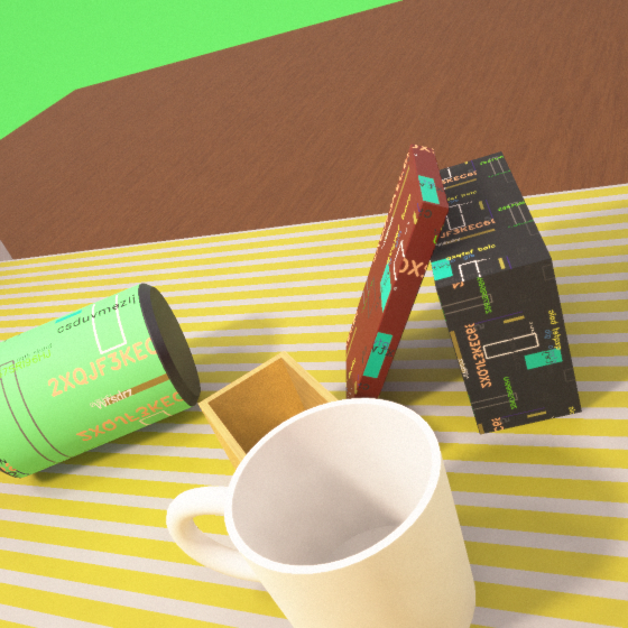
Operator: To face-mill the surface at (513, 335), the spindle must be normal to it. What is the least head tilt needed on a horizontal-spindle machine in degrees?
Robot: 0 deg
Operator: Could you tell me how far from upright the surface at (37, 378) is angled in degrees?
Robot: 45 deg
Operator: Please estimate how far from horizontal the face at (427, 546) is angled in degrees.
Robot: 87 deg
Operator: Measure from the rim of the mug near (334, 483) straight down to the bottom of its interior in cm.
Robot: 6 centimeters
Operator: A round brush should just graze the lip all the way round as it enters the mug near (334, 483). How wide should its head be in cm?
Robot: 7 centimeters
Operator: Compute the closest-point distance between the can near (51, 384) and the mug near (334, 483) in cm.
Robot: 10 centimeters
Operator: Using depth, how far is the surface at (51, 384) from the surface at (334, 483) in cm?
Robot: 17 centimeters
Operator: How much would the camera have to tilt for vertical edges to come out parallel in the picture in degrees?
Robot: 31 deg
